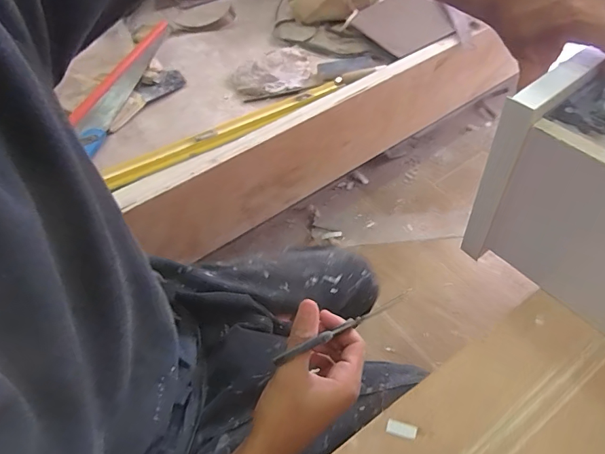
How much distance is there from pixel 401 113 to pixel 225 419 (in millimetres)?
683

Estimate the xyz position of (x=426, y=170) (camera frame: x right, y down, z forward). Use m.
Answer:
(0.365, -0.165, 1.185)

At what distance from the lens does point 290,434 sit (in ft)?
1.066

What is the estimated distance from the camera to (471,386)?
1.029 feet

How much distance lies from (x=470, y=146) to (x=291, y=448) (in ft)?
3.666

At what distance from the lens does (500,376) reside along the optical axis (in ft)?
1.028

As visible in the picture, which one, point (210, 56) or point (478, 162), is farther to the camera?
point (478, 162)

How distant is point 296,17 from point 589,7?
2.834ft

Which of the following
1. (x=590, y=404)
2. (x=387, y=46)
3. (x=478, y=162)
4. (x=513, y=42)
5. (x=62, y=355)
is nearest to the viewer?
(x=62, y=355)

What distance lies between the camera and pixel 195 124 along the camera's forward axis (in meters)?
0.841

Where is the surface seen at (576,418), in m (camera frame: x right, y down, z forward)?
(0.203, 0.142, 0.288)

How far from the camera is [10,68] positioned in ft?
0.707

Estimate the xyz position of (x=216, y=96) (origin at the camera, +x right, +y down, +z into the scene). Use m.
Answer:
(-0.178, -0.271, 0.876)

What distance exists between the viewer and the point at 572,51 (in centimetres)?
29.8

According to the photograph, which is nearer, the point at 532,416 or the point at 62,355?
the point at 62,355

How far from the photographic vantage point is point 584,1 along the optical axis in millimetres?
272

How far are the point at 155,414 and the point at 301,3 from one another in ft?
3.096

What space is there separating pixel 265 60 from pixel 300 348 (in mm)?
746

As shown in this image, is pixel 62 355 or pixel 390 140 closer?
pixel 62 355

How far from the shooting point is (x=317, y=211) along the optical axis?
1.109 metres

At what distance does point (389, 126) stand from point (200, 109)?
0.397 meters

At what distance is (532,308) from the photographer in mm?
348

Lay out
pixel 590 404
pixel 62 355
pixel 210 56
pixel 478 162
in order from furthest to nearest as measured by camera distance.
pixel 478 162, pixel 210 56, pixel 590 404, pixel 62 355
